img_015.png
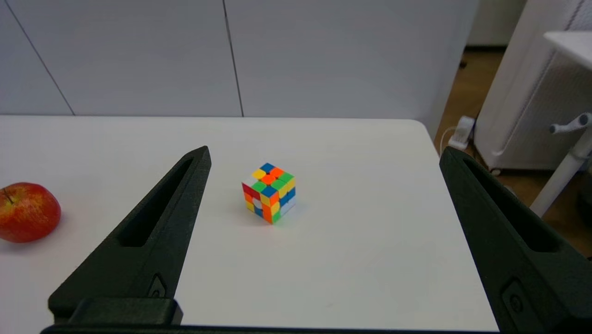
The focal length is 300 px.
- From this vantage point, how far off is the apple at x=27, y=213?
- around 38.6 cm
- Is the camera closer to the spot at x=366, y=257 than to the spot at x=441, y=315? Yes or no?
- no
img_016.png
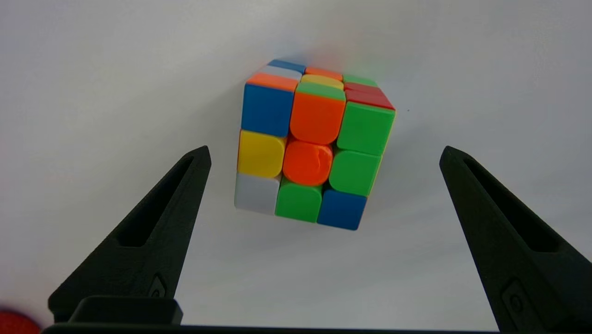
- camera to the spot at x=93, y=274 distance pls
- around 7.0 cm
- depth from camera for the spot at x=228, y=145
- around 17.3 cm
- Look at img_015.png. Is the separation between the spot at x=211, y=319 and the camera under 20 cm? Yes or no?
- no
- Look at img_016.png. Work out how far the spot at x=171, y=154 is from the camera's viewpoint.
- around 17.4 cm
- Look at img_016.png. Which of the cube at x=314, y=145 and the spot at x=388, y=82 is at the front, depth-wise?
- the cube at x=314, y=145
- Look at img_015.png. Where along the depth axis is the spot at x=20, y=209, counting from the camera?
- around 38.1 cm
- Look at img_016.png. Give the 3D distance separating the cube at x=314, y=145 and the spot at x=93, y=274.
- around 9.2 cm
